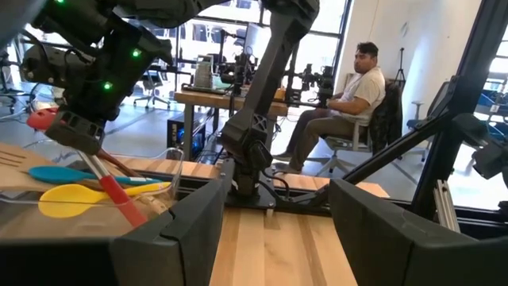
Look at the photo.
According to the wrist camera, the yellow spoon sits relative to the claw's center line at 12.2 cm down.
Aligning the claw with the red grip near (121, 199) in the gripper's frame takes 21.1 cm left and 14.9 cm down.
In the gripper's forward direction, the gap from the tips to the yellow spoon measures 20.0 cm.
Relative to the end effector, the yellow spoon falls on the left.
